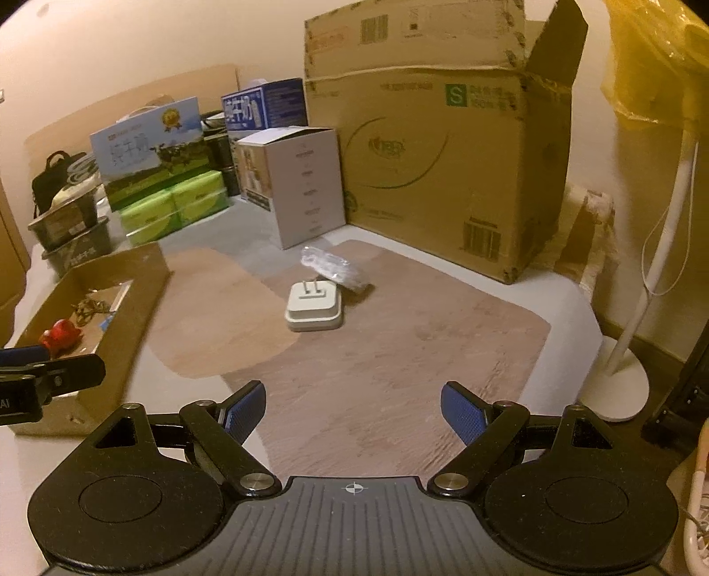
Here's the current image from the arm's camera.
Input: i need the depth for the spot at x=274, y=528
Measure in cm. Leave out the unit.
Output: 4.5
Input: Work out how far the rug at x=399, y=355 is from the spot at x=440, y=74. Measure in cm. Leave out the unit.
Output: 33.0
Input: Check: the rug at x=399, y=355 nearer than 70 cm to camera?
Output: Yes
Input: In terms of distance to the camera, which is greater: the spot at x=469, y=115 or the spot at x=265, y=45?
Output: spot at x=265, y=45
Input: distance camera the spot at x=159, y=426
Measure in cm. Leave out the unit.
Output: 7.9
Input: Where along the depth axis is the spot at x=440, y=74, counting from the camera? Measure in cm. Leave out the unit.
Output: 31.2
